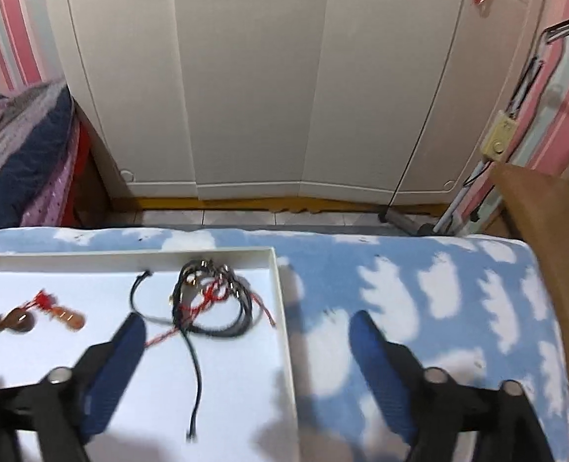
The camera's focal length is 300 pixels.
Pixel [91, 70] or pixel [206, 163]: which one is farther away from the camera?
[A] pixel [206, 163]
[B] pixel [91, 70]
[A] pixel [206, 163]
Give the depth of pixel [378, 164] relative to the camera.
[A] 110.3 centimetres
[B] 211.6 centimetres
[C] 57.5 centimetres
[A] 110.3 centimetres
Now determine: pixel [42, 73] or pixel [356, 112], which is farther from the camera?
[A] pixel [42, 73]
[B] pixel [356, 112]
[A] pixel [42, 73]
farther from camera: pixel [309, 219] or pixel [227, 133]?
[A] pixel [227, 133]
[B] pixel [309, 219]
[B] pixel [309, 219]
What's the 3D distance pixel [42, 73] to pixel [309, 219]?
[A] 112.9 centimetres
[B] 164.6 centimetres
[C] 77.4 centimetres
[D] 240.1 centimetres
[B] 164.6 centimetres
